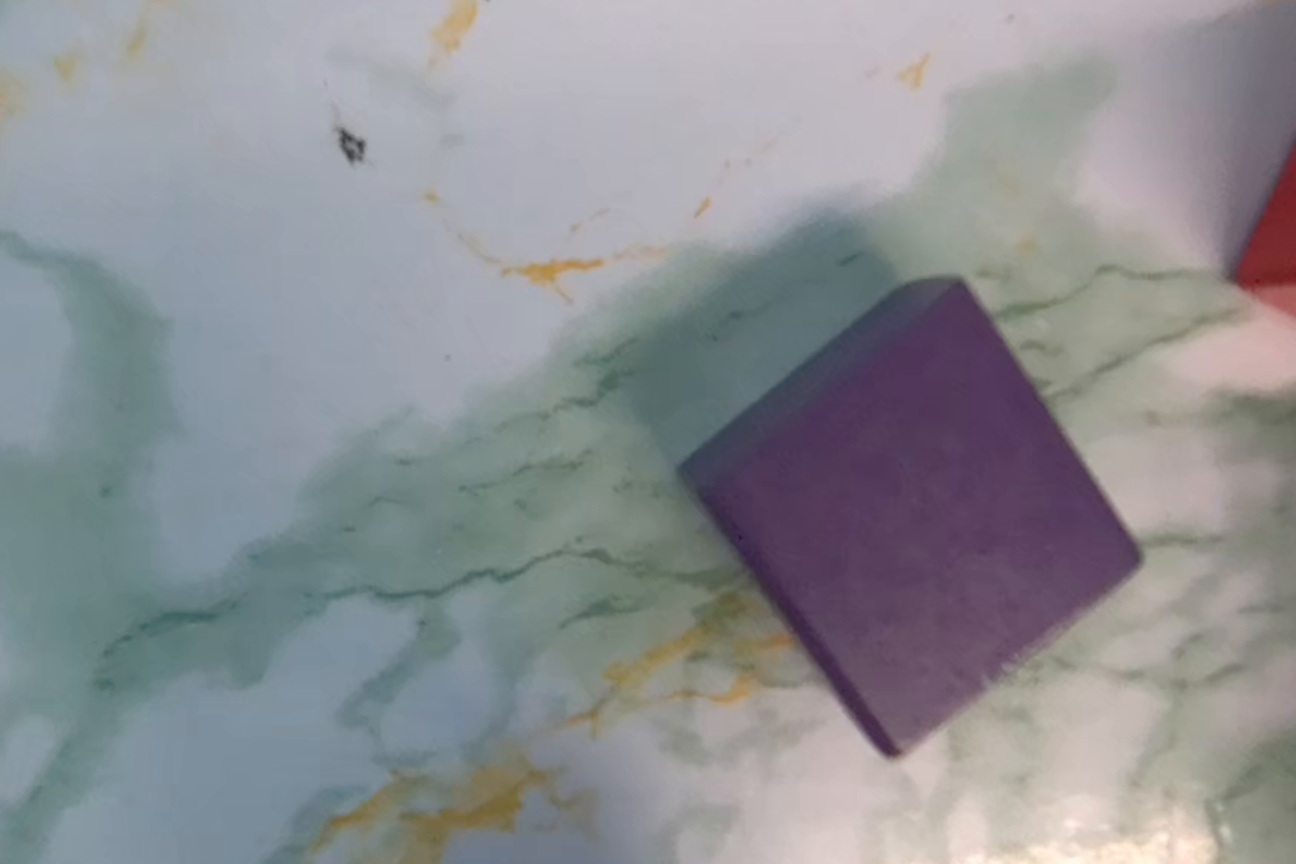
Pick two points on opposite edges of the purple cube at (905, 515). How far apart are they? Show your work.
True size ≈ 2.9 cm
Edges: (776, 607), (1050, 414)
Size in pixels = √((1050 - 776)² + (607 - 414)²) = 335 px
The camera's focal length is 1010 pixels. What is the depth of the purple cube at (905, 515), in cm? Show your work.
Distance from the camera = focal length · true size / size in pixels = 1010 · 2.9 / 335 = 8.7 cm
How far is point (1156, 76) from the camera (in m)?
0.101
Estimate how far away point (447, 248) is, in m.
0.102
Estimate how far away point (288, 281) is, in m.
0.102
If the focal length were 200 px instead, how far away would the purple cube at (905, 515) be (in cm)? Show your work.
Distance from the camera = focal length · true size / size in pixels = 200 · 2.9 / 335 = 1.7 cm
